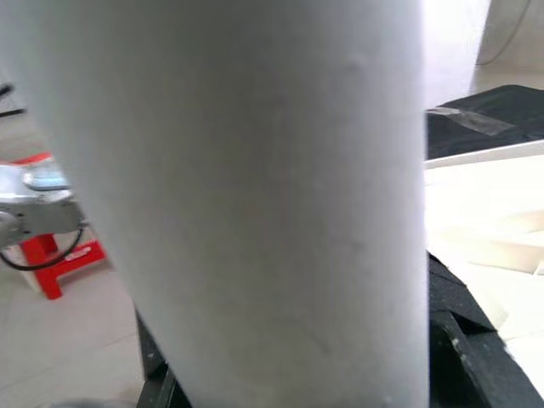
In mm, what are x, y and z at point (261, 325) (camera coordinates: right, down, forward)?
(-2, 20, 54)

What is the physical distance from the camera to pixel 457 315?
64 mm

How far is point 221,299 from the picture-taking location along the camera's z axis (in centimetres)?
5.2

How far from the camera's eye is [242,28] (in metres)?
0.039

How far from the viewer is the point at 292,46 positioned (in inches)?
1.59

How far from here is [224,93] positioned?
4.1cm

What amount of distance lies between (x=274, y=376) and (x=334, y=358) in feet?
0.035

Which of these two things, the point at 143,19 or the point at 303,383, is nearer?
the point at 143,19

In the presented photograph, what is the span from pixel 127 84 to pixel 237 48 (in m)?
0.014

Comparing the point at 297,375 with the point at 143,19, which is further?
the point at 297,375

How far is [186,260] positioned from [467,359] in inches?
2.00

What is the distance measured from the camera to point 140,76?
0.040 metres

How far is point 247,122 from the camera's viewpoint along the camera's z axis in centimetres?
4.2

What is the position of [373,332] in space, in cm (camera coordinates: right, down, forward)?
(1.7, 2.2, 5.8)

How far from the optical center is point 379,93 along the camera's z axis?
0.148 ft

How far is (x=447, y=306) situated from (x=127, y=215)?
0.059m

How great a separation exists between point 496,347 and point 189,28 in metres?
0.071

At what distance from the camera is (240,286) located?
50mm

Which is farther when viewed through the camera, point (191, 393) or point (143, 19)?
point (191, 393)

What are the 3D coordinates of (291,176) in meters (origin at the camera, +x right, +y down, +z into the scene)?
(0.002, -0.003, 0.045)

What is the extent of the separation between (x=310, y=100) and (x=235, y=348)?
0.041m
